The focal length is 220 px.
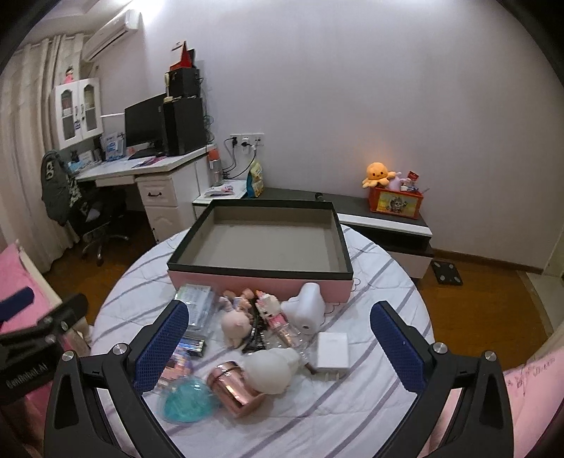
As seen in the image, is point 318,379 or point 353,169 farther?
point 353,169

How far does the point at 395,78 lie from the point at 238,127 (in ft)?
3.62

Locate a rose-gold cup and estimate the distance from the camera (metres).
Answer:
(234, 388), 0.176 metres

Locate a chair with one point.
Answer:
(88, 218)

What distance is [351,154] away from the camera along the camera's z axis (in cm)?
126.4

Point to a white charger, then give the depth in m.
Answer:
(331, 352), 0.227 m

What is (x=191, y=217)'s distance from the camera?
1.31m

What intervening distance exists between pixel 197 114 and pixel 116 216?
3.582 feet

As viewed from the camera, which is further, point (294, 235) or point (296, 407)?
point (294, 235)

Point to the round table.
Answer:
(370, 416)

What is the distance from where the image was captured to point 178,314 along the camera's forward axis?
93mm

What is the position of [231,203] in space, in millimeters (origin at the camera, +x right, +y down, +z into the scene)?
(-108, -90, 493)

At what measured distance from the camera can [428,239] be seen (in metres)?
1.04

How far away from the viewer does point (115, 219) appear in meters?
1.48

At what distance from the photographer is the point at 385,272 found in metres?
0.36

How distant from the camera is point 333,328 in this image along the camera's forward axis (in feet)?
0.91

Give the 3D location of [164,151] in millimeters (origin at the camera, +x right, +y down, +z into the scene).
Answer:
(-788, -625, 1268)

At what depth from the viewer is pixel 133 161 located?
4.197ft

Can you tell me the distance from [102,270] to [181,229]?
916 mm

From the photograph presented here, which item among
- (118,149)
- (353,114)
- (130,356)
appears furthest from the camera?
(118,149)

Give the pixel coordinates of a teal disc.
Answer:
(187, 403)

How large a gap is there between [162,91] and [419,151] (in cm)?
195.6
